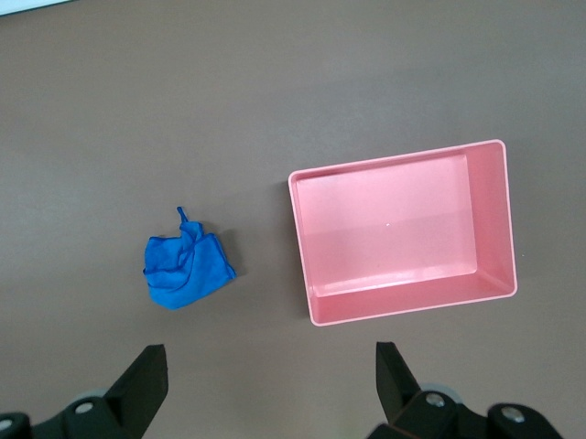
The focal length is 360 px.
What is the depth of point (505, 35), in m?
0.580
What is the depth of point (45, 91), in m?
0.600
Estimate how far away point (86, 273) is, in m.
0.643
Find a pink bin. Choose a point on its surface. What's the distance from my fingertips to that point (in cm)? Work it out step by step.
Where the fingertips would meet: at (271, 349), depth ~ 16.4 cm
Pink bin: at (404, 233), depth ~ 62.3 cm
Forward = object depth - fingertip depth = 62.3 - 16.4 = 45.9 cm
Right of the fingertips ~ 20.2 cm
Down from the fingertips ~ -3.7 cm
Distance = sqrt(forward**2 + right**2 + down**2) = sqrt(45.9**2 + 20.2**2 + (-3.7)**2) = 50.3 cm
